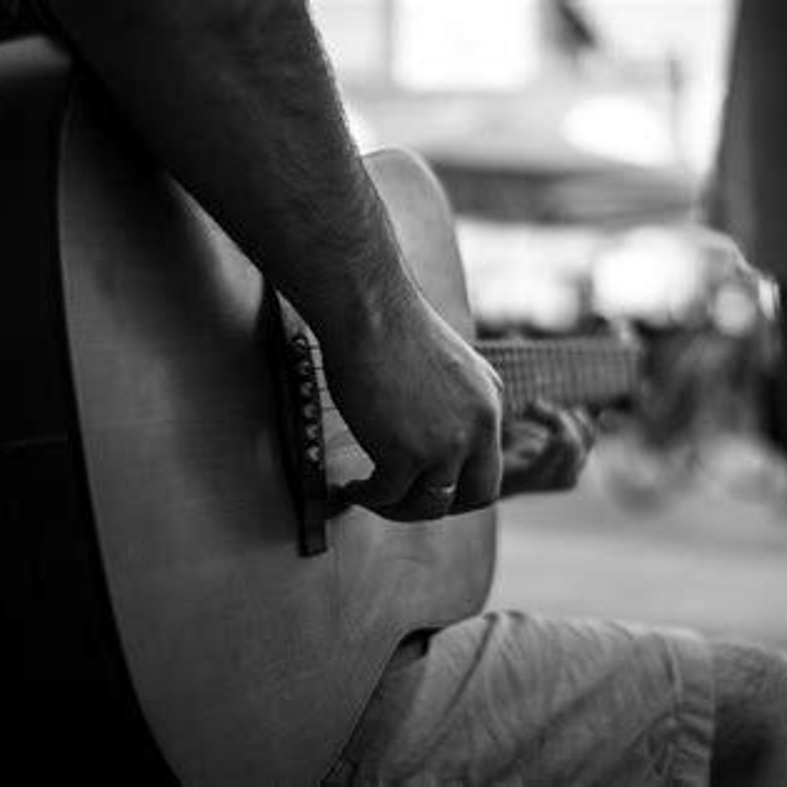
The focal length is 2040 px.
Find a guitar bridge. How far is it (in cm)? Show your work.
Location: (301, 428)
Endpoints: (281, 298), (316, 553)
Size in pixels = √((316 - 281)² + (553 - 298)²) = 257 px
Real size ≈ 15.2 cm
Depth = focal length × real size / size in pixels = 2040 × 15.2 / 257 = 120.7 cm
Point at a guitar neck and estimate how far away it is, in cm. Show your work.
Location: (563, 371)
Endpoints: (475, 348), (638, 373)
Size in pixels = √((638 - 475)² + (373 - 348)²) = 165 px
Real size ≈ 14.3 cm
Depth = focal length × real size / size in pixels = 2040 × 14.3 / 165 = 176.8 cm
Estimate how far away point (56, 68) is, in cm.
109.0
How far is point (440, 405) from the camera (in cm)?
116.7
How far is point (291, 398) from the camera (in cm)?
121.0
